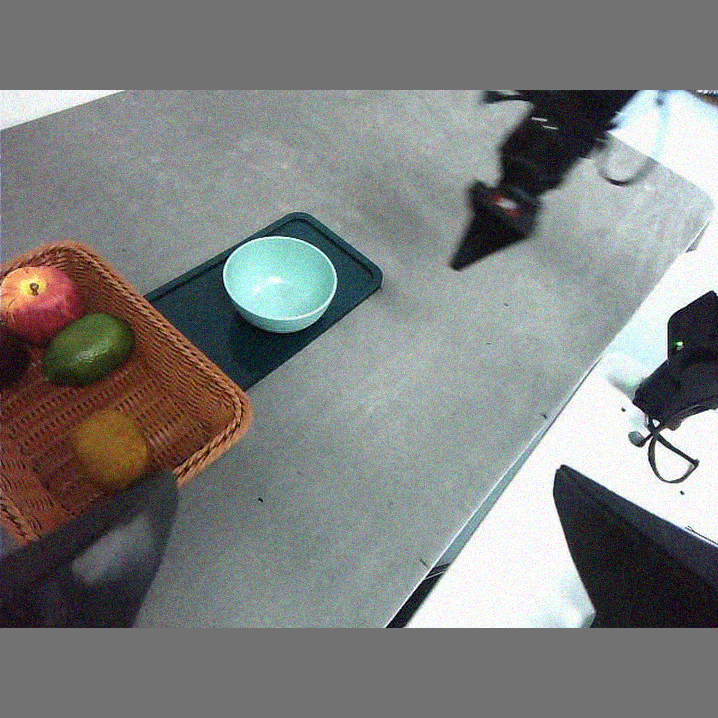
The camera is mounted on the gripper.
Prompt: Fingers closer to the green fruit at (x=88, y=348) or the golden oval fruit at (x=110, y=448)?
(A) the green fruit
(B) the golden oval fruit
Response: (B)

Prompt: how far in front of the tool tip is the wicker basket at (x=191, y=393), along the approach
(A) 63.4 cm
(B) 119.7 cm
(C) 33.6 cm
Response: (C)

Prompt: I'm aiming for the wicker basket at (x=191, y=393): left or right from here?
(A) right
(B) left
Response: (B)

